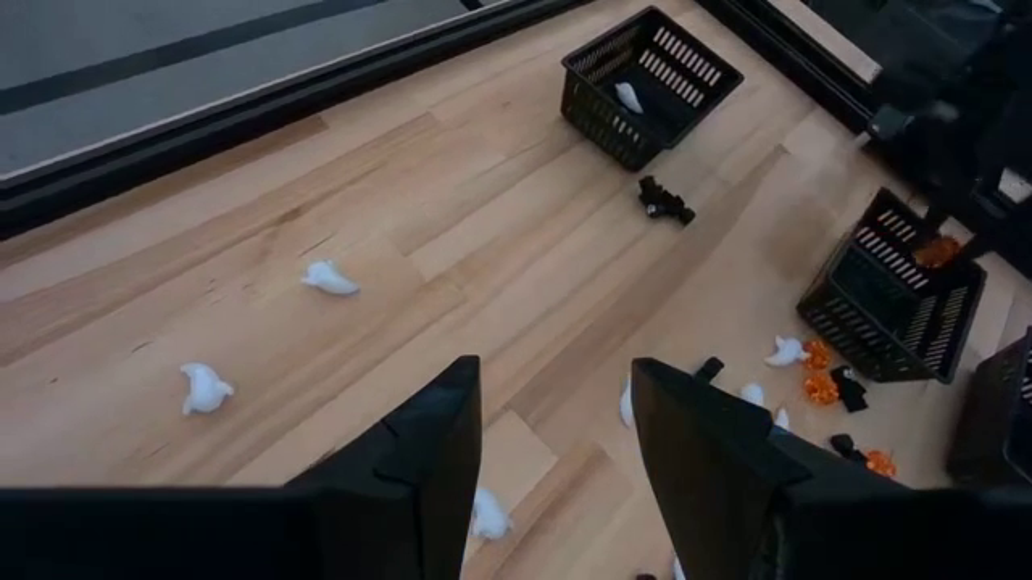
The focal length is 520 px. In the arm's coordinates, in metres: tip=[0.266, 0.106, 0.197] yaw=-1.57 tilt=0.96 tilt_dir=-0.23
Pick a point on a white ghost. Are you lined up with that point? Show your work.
White ghost: at (210, 389)
Where the gripper would land, going straight down: (420, 532)
Error right in the image ≈ -0.117 m
Error up in the image ≈ 0.062 m
Image right, in the arm's axes = (cos(yaw), sin(yaw)) = (cos(-1.57), sin(-1.57)) = (0.001, -1.000)
Image up, in the arm's axes = (-sin(yaw), cos(yaw)) = (1.000, 0.001)
Move = error right × image right + error up × image up = -0.117 × (0.001, -1.000) + 0.062 × (1.000, 0.001) = (0.062, 0.117) m
New position = tip + move = (0.266, 0.106) + (0.062, 0.117) = (0.328, 0.223) m
Length of the move = √(0.062² + 0.117²) = 0.132 m
Lined up (within 0.02 m)? 0.132 ≥ 0.02, so no
